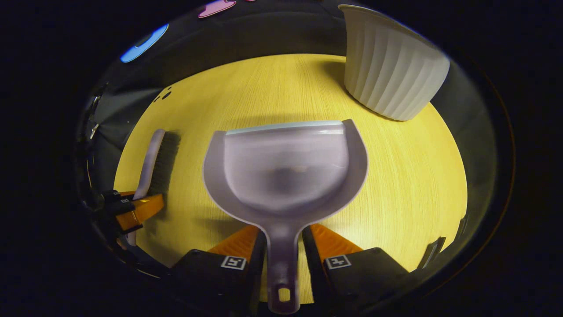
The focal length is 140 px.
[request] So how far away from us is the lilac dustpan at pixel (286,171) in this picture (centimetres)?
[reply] approximately 17.0 centimetres
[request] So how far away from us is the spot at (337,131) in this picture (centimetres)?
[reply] approximately 17.3 centimetres
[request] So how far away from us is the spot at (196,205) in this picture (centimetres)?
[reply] approximately 17.6 centimetres
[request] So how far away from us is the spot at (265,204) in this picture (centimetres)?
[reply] approximately 15.5 centimetres
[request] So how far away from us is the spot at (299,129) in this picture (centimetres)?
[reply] approximately 17.4 centimetres
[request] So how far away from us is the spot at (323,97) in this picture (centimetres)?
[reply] approximately 23.0 centimetres
